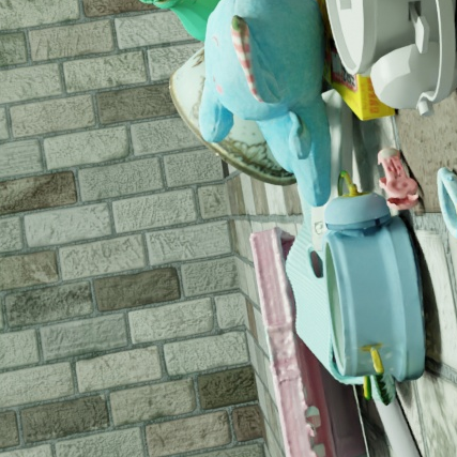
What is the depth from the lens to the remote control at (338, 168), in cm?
81.7
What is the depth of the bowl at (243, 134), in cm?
92.4
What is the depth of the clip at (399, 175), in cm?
66.9
